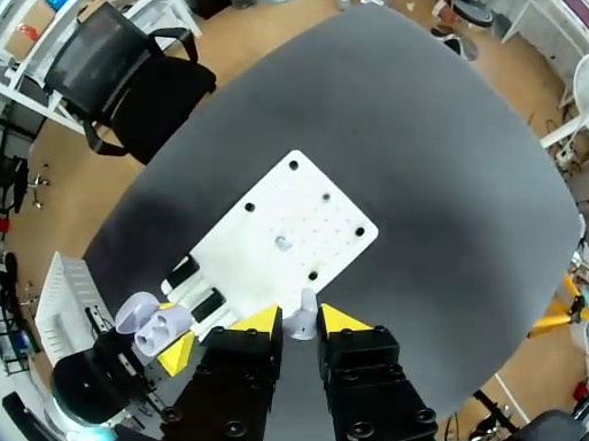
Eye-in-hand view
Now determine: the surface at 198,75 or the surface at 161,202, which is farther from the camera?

the surface at 198,75

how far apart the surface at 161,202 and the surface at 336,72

approximately 353 mm

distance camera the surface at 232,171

approximately 341 mm

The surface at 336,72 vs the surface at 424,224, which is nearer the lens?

the surface at 424,224

